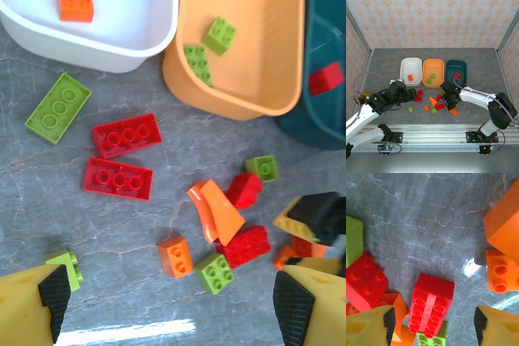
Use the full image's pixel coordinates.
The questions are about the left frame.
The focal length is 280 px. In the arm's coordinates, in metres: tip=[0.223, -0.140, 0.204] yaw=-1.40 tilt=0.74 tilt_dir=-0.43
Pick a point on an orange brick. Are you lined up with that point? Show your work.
Orange brick: pixel (175, 257)
Going straight down, the gripper lands at: (79, 237)
Gap right in the picture ≈ 0.086 m
Gap up in the picture ≈ -0.021 m
Picture right, in the arm's axes = (cos(yaw), sin(yaw)) = (cos(-1.40), sin(-1.40)) = (0.170, -0.985)
Picture up, in the arm's axes = (-sin(yaw), cos(yaw)) = (0.985, 0.170)
Move = gap right × picture right + gap up × picture up = 0.086 × (0.170, -0.985) + (-0.021) × (0.985, 0.170) = (-0.006, -0.088) m
New position = tip + move = (0.223, -0.140) + (-0.006, -0.088) = (0.217, -0.228) m
Length of the move = √((-0.006)² + (-0.088)²) = 0.088 m
Lined up (within 0.02 m)? 0.088 ≥ 0.02, so no
